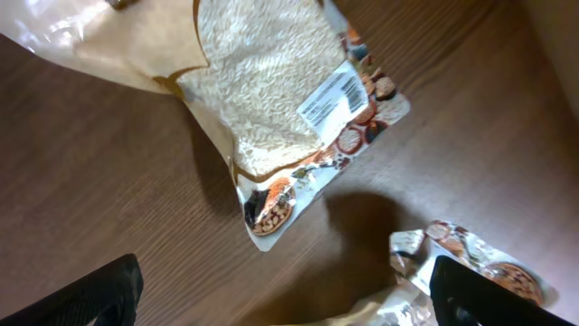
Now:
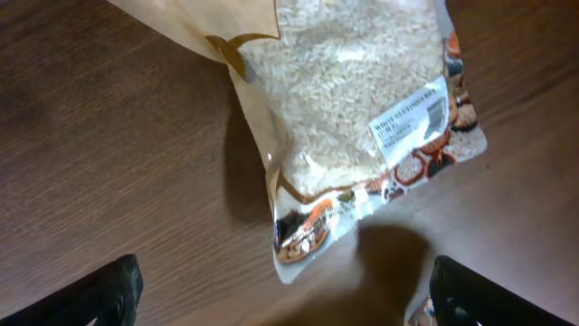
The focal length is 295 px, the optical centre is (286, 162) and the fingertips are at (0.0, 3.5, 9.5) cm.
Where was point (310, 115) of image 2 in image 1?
[245, 115]
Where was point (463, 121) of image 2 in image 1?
[385, 91]
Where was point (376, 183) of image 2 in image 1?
[323, 157]
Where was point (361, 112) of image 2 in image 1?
[288, 104]
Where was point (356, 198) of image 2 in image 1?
[310, 173]
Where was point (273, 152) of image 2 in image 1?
[229, 151]
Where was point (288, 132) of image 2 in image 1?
[231, 131]
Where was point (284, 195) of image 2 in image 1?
[243, 180]
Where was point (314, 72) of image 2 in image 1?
[241, 84]
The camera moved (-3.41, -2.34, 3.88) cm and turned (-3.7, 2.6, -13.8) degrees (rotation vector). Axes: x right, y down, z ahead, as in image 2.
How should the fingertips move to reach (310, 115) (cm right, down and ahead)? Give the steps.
In image 1: (245, 115)
Lens distortion: small
With the camera's turn undone = (245, 115) rotated by (3.7, -2.6, 13.8) degrees = (246, 85)
Disparity in x = 246 - 310 = -64 px
Pixels from centre = 246 - 286 = -40 px
Depth = (focal length × move right - pixels from centre × move ahead) / disparity = (295 × (-3.41) - (-40) × 3.88) / (-64) = (-1005.95 - (-155.2)) / (-64) = -850.75 / (-64) = 13.3 cm
Right of the camera = (x - centre x) × depth / focal length = (310 - 286) × 13.3 / 295 = 1.1 cm
Down from the camera = (y - centre y) × depth / focal length = (115 - 162) × 13.3 / 295 = -2.1 cm
From the fingertips = (right, down, depth) - fingertips = (1.1, -2.1, 13.3) - (0.0, 3.5, 9.5) = (1.1, -5.6, 3.8) cm
Between the fingers? no
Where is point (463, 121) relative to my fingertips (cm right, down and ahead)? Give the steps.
In image 1: (385, 91)
Lens distortion: small
With the camera's turn undone = (385, 91) rotated by (3.7, -2.6, 13.8) degrees = (388, 96)
Disparity in x = 388 - 463 = -75 px
Pixels from centre = 388 - 286 = 102 px
Depth = (focal length × move right - pixels from centre × move ahead) / disparity = (295 × (-3.41) - 102 × 3.88) / (-75) = (-1005.95 - 395.76) / (-75) = -1401.71 / (-75) = 18.7 cm
Right of the camera = (x - centre x) × depth / focal length = (463 - 286) × 18.7 / 295 = 11.2 cm
Down from the camera = (y - centre y) × depth / focal length = (121 - 162) × 18.7 / 295 = -2.6 cm
From the fingertips = (right, down, depth) - fingertips = (11.2, -2.6, 18.7) - (0.0, 3.5, 9.5) = (11.2, -6.1, 9.2) cm
Between the fingers? no
